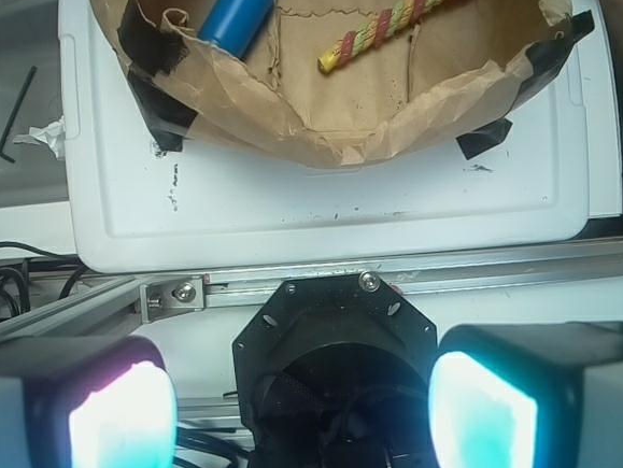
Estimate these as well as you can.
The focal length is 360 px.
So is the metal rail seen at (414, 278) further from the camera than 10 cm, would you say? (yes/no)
yes
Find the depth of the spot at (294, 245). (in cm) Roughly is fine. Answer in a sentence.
The camera depth at the spot at (294, 245) is 26 cm.
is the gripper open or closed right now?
open, fingers wide apart
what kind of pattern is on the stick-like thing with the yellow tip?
it has red and yellowish-green bands that spiral around it like a twist.
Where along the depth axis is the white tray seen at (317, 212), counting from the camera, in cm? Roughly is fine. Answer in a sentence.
The camera depth at the white tray seen at (317, 212) is 26 cm.
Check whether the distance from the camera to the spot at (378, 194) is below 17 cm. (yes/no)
no
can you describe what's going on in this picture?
the camera is looking down at a white plastic surface with an open brown paper container on it, held at the corners with black tape. inside the container are a blue cylinder and a colourful twisted stick. metal rails, dark cables and a black mount are nearer the camera, with the gripper's glowing fingers at the bottom corners.
